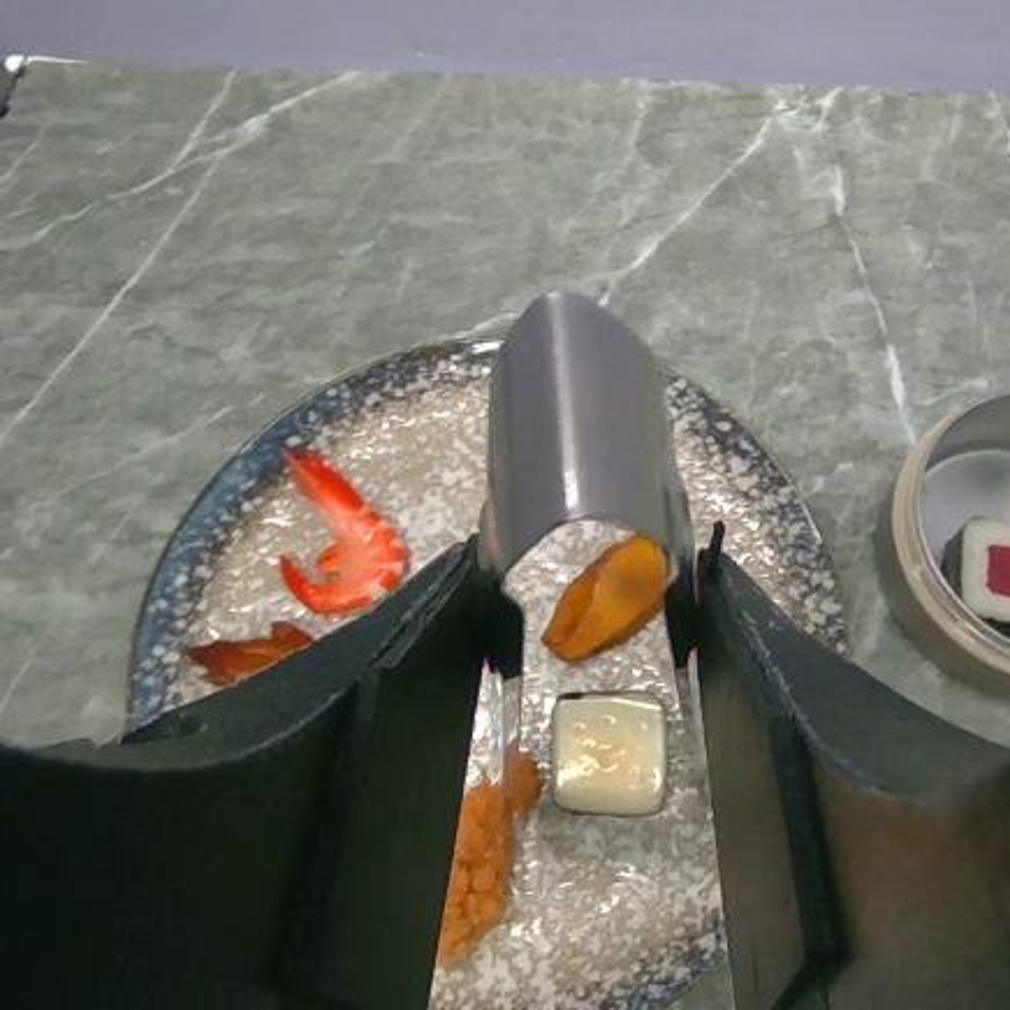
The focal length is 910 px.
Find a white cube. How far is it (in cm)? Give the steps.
Location: (610, 754)
Endpoints: (609, 693), (609, 814)
Size in the image = 814 - 693 = 121 px
Physical size ~ 4.1 cm
Depth = focal length * physical size / size in the image = 910 * 4.1 / 121 = 30.8 cm
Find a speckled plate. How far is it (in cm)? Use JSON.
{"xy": [239, 506], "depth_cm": 37.3}
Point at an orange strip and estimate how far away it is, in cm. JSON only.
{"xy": [480, 874], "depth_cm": 30.6}
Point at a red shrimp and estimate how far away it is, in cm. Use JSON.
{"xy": [341, 550], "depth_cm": 36.4}
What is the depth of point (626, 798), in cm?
31.6
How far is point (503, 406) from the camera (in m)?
0.134
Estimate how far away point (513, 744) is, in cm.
34.1
